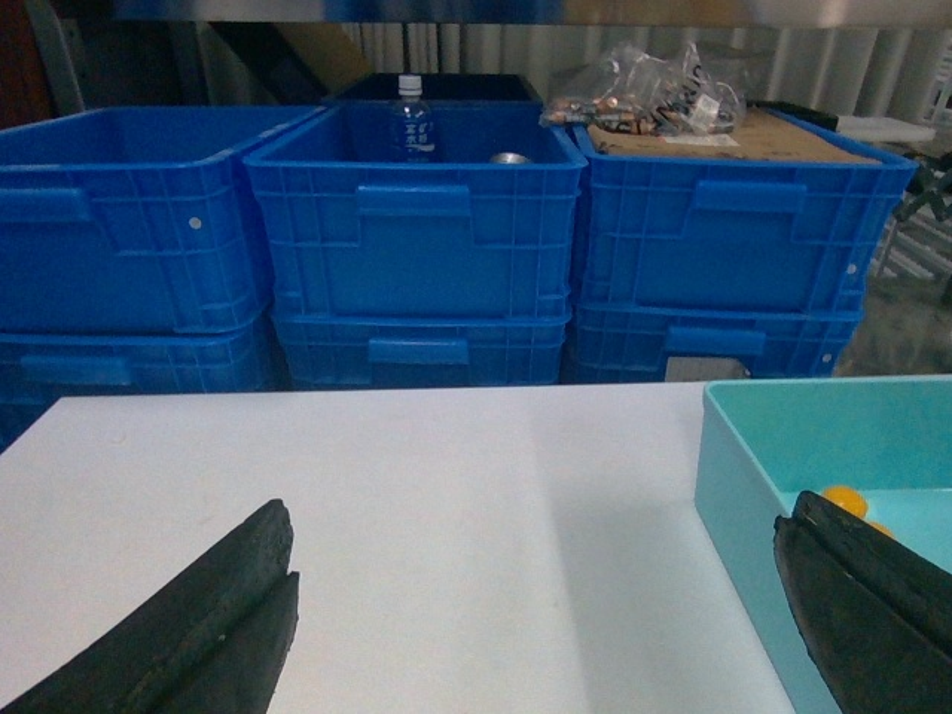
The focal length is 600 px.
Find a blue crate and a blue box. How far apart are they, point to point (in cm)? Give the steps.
Blue crate: at (461, 237), depth ≈ 56.7 cm
Blue box: at (754, 469), depth ≈ 33.6 cm
Gap across the image ≈ 25.2 cm
Depth gap = 56.7 − 33.6 = 23.1 cm
Distance = √(gap across the image² + depth gap²) = √(25.2² + 23.1²) = 34.2 cm
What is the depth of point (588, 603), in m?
0.375
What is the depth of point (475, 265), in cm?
58.4
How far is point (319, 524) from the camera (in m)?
0.435
